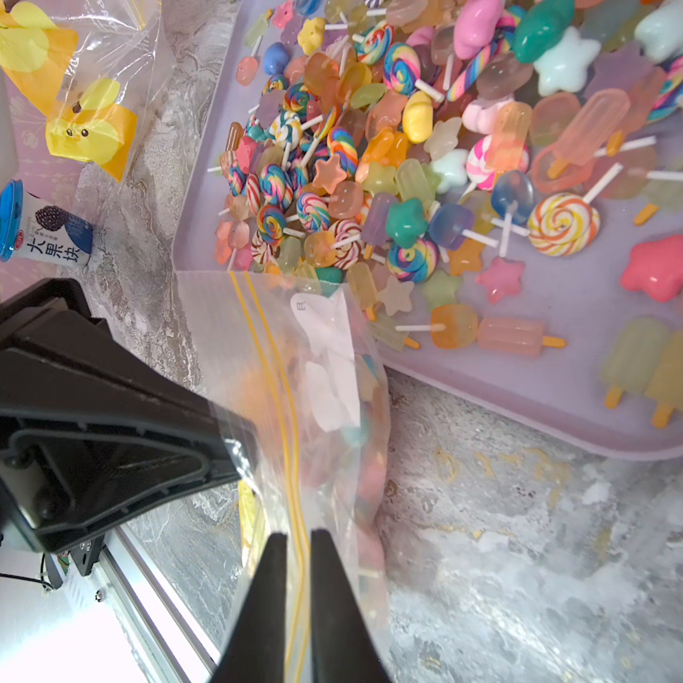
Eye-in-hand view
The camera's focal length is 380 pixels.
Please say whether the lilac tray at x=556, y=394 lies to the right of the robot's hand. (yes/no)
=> Yes
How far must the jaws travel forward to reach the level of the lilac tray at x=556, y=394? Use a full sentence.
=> Along the gripper's pointing direction, the lilac tray at x=556, y=394 lies ahead of the fingertips by 7.9 centimeters.
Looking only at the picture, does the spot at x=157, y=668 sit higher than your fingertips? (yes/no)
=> No.
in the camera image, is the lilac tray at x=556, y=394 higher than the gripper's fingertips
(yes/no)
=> Yes.
